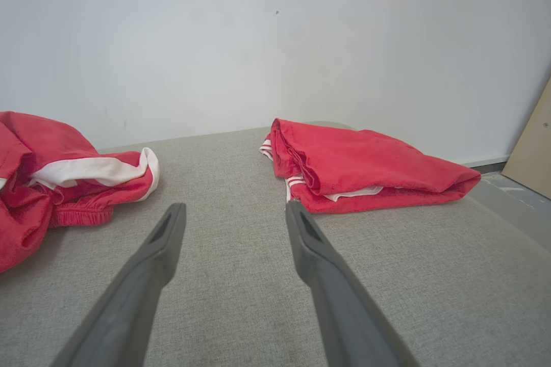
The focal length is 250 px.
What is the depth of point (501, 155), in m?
0.908
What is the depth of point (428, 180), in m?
0.273
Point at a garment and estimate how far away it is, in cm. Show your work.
Location: (352, 171)
Edges: (273, 163), (472, 187)
Size in pixels = √((472 − 273)² + (187 − 163)²) = 200 px
True size ≈ 22.6 cm
Distance from the camera = focal length × true size / size in pixels = 250 × 22.6 / 200 = 28.2 cm
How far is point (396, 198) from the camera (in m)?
0.265
